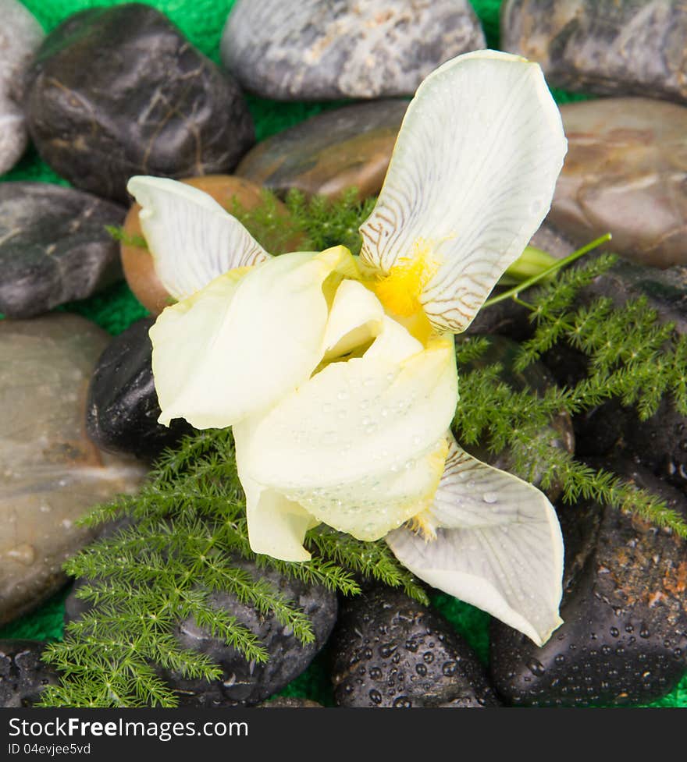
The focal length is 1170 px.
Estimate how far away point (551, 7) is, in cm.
28.8
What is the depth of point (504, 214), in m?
0.20
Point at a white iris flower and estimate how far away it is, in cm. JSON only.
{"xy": [372, 345], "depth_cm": 19.6}
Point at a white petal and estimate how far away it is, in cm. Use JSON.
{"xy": [468, 182], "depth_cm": 19.7}
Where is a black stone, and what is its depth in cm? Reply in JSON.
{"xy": [229, 659], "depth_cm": 23.9}
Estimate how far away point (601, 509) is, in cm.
25.4
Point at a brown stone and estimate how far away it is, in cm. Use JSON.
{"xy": [144, 257], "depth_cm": 26.9}
